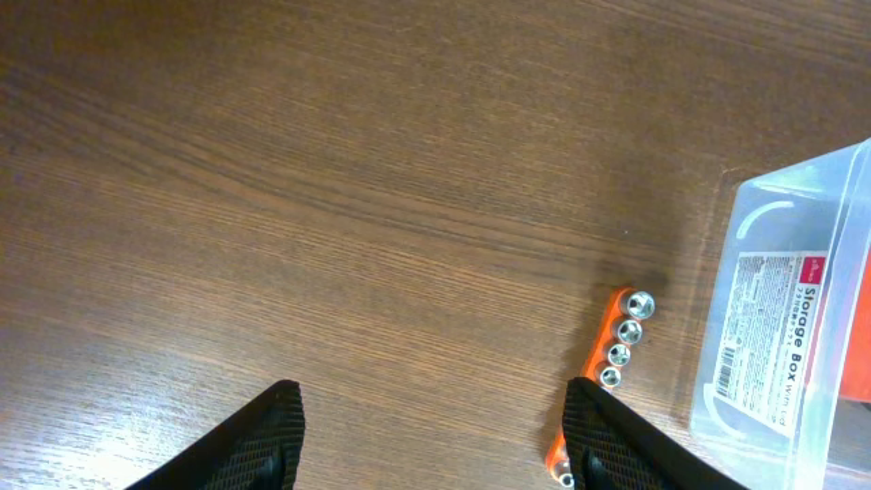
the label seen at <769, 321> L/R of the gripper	right
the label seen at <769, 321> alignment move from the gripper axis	right: 18 centimeters, down: 6 centimeters
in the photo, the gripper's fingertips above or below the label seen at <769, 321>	below
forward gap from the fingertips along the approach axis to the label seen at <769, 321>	12 centimeters
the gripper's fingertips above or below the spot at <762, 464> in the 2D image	above
